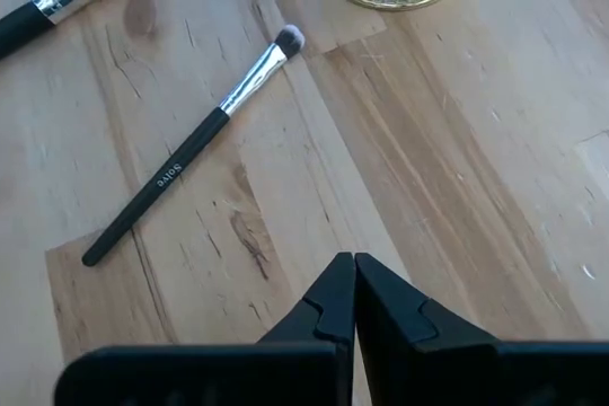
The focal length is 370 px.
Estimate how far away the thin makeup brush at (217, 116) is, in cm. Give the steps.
Physical span: about 13.6 cm
Edges: (82, 258), (299, 31)
Apparent span = sqrt((299 - 82)^2 + (258 - 31)^2) = 314 px
Depth = focal length * physical span / apparent span = 370 * 13.6 / 314 = 16.0 cm
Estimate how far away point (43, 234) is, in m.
0.154
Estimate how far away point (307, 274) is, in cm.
14.5
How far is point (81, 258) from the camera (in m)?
0.150
